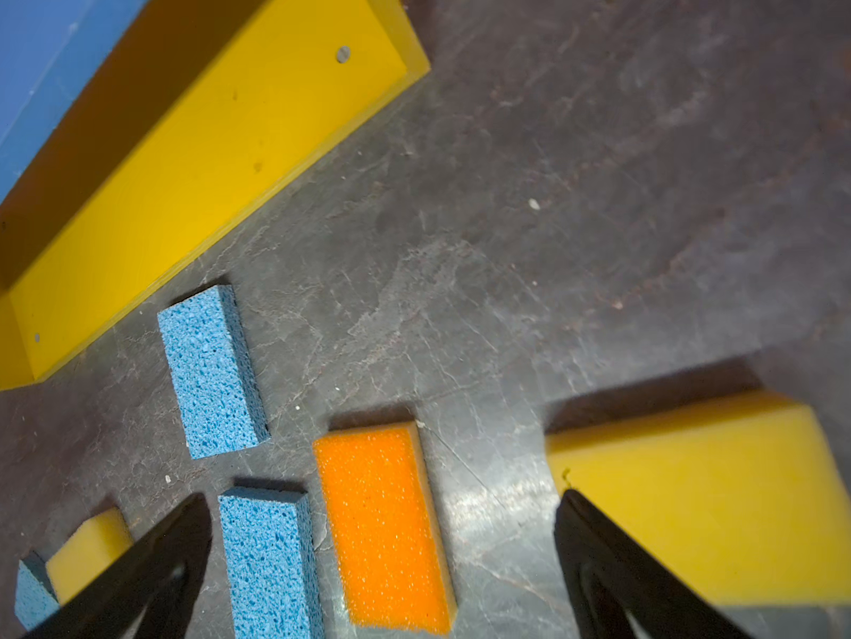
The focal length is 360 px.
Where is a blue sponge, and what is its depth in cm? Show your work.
Pixel: (201, 329)
Edge pixels: (193, 296), (231, 450)
Apparent span = √((231 - 193)² + (450 - 296)²) = 159 px
Actual span ≈ 11.7 cm
Depth = focal length · actual span / apparent span = 360 · 11.7 / 159 = 26.5 cm
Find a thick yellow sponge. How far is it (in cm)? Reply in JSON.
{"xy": [716, 480], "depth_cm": 14.9}
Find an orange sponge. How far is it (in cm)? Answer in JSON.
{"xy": [397, 584], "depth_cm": 21.9}
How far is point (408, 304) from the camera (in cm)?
22.9
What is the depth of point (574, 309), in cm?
19.1
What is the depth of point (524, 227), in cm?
19.9
